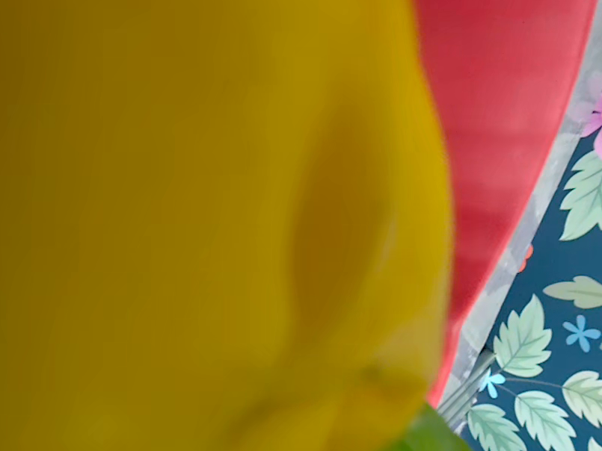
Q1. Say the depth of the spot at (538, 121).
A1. 9.2 cm

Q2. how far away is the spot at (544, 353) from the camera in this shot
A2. 42.9 cm

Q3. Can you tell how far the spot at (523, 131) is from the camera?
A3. 9.4 cm

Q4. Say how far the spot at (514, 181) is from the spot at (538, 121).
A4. 1.3 cm

